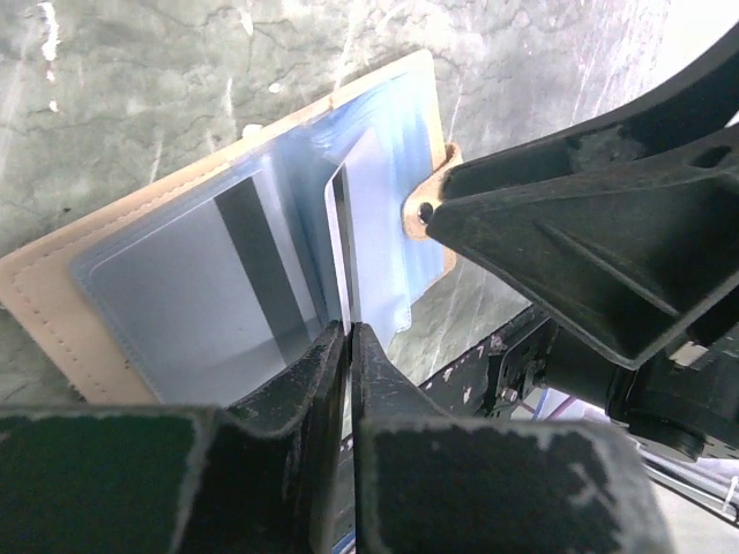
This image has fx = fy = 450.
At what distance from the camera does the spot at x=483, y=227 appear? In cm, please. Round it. Estimated at 15 cm.
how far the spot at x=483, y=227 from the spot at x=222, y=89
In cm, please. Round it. I'd say 9 cm.
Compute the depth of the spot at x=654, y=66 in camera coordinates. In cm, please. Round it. Roughly 46 cm from the viewpoint.
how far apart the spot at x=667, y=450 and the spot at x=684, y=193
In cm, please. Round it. Looks like 25 cm.
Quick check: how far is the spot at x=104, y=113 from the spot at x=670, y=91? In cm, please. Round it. It comes to 17 cm.
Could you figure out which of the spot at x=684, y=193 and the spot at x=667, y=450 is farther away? It would be the spot at x=667, y=450.
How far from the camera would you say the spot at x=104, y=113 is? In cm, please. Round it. Somewhere near 10 cm.
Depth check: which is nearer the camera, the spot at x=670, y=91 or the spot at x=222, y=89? the spot at x=222, y=89
